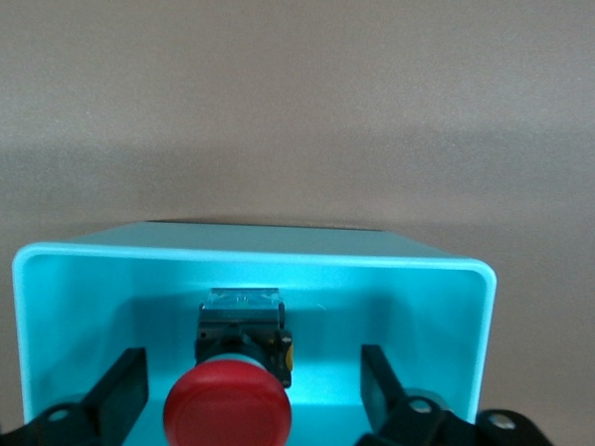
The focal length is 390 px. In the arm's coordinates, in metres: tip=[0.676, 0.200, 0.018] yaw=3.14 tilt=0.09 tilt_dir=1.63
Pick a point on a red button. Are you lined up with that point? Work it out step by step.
Red button: pixel (227, 403)
Where the gripper would land: (258, 328)
Offset right in the picture ≈ -0.004 m
Offset up in the picture ≈ 0.017 m (measured in the arm's xy plane; from this camera angle, the point appears below the landing spot)
Picture right, in the arm's axes = (cos(yaw), sin(yaw)) = (cos(3.14), sin(3.14)) = (-1.000, 0.002)
Picture up, in the arm's axes = (-sin(yaw), cos(yaw)) = (-0.002, -1.000)
Move = offset right × picture right + offset up × picture up = -0.004 × (-1.000, 0.002) + 0.017 × (-0.002, -1.000) = (0.004, -0.017) m
Target = tip + move = (0.676, 0.200) + (0.004, -0.017) = (0.680, 0.183) m
Length of the move = √(0.004² + (-0.017)²) = 0.017 m
Lined up (within 0.02 m)? 0.017 < 0.02, so yes
